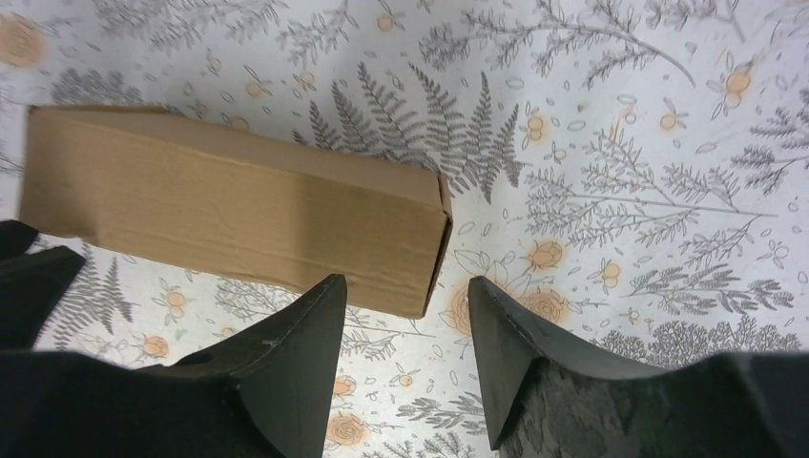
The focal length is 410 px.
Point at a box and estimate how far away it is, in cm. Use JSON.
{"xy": [192, 195], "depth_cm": 17.0}
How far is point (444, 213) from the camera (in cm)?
17.1
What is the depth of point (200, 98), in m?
0.252
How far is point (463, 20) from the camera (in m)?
0.235
